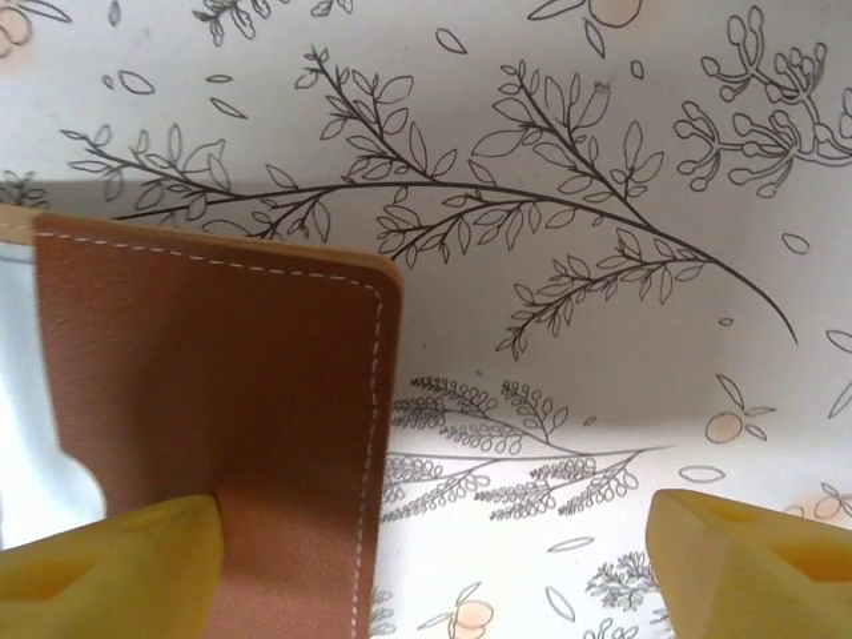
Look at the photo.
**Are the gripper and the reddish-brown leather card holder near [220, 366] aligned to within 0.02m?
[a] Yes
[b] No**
b

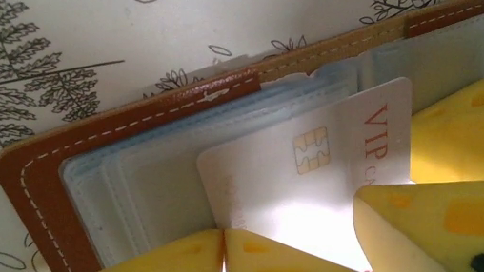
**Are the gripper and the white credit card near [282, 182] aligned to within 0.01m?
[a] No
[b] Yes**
a

